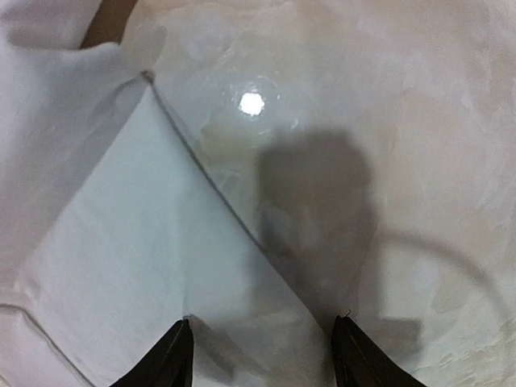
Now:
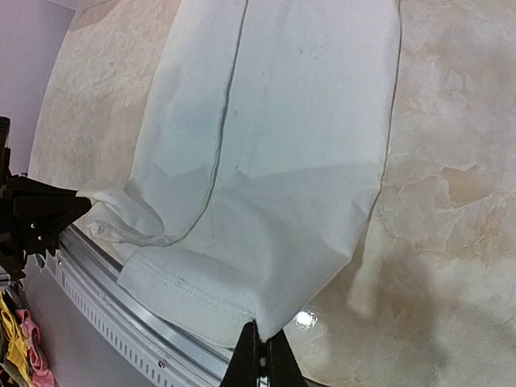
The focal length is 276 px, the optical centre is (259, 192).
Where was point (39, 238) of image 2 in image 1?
moved
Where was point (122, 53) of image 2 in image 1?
out of view
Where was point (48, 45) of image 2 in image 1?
out of view
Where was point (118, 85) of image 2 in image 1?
out of view
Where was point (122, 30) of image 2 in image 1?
out of view
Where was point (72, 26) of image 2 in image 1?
out of view
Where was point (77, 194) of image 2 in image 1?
out of view
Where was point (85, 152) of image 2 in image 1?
out of view
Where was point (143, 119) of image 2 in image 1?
out of view
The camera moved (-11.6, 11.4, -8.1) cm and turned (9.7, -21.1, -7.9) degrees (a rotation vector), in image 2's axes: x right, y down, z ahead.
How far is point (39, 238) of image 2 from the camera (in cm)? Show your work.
Same point in image 1: it moved, so can't triangulate
Estimated depth ≈ 20.5 cm
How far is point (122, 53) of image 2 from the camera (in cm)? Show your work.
Same point in image 1: out of view, so can't triangulate
Estimated depth ≈ 33.7 cm
